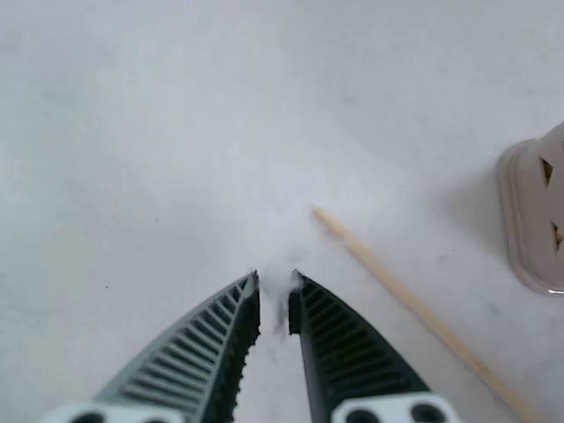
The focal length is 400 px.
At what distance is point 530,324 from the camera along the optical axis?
0.178 m

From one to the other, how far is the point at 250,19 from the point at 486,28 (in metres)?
0.124

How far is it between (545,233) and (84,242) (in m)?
0.213

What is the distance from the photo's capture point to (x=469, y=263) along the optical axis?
0.605ft

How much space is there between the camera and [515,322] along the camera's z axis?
179 mm

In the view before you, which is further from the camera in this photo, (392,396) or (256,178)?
(256,178)

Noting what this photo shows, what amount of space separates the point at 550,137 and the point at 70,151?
0.731 feet

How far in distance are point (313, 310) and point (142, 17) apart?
193 millimetres

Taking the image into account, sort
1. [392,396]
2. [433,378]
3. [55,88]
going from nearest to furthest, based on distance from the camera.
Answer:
[392,396] < [433,378] < [55,88]

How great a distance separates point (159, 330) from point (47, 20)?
184mm

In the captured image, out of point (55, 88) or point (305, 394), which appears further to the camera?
point (55, 88)

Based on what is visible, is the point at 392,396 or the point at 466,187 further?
the point at 466,187

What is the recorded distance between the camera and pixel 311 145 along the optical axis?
20.0cm

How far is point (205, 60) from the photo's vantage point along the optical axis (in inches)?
8.40

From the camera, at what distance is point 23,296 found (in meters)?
0.194

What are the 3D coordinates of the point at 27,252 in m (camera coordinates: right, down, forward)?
(-0.127, 0.020, 0.198)

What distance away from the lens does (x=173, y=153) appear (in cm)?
20.4

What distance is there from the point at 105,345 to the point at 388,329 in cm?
13.1

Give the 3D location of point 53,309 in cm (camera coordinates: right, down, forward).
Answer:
(-11.0, 4.7, 19.2)

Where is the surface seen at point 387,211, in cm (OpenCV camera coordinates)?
(5.0, 0.0, 19.1)

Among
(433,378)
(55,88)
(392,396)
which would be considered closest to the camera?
(392,396)

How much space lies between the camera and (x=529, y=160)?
0.175 metres

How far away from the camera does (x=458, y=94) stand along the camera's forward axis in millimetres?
200
